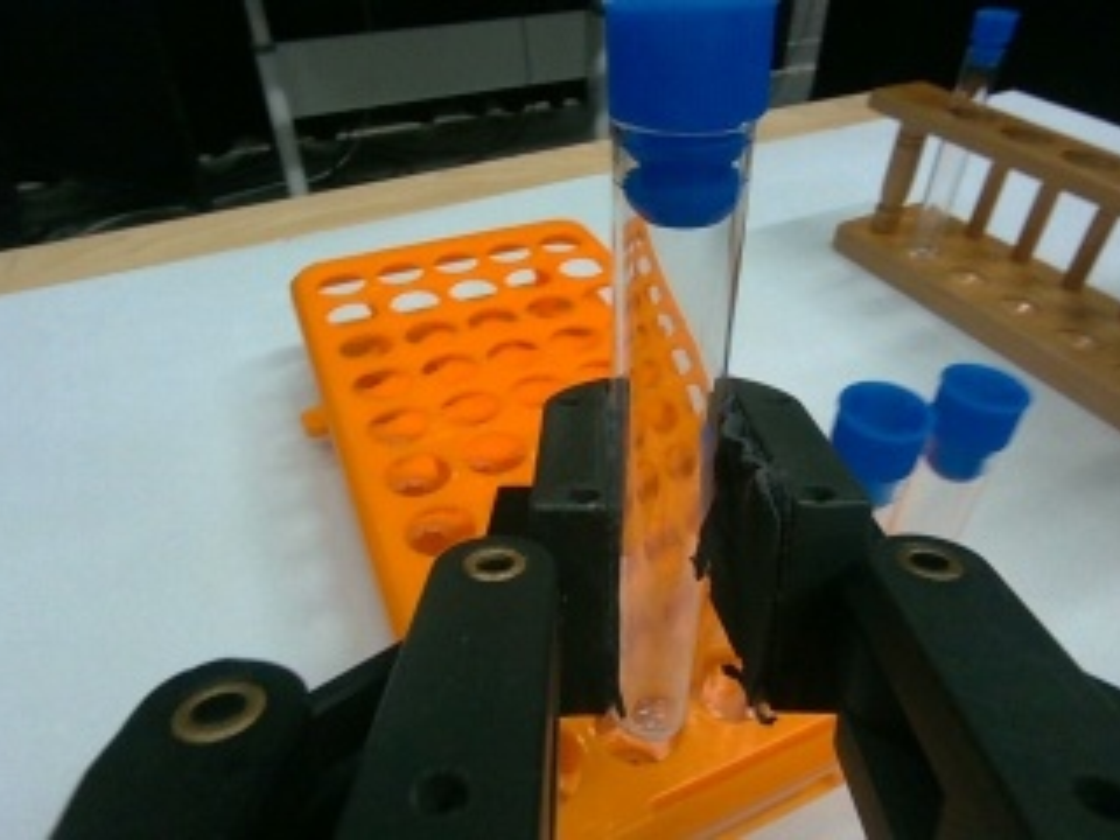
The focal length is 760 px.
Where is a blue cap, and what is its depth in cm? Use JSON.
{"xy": [880, 428], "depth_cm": 13.0}
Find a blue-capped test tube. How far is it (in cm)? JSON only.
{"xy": [985, 57], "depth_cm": 32.9}
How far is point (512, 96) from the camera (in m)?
2.272
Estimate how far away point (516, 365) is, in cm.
25.2
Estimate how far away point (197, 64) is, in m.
1.836
